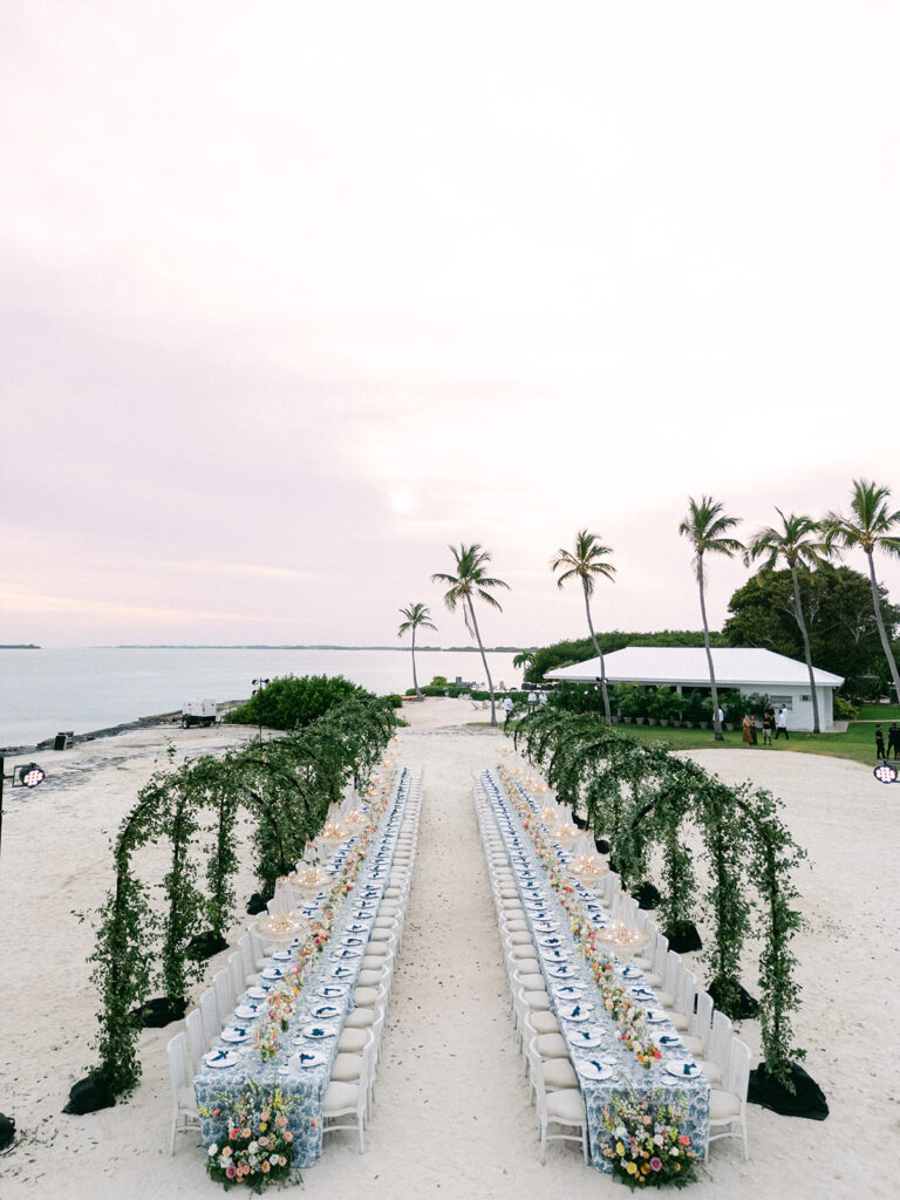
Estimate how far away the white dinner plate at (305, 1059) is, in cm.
677.0
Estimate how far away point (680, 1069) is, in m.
6.473
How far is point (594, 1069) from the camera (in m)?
6.566
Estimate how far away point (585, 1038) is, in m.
7.160
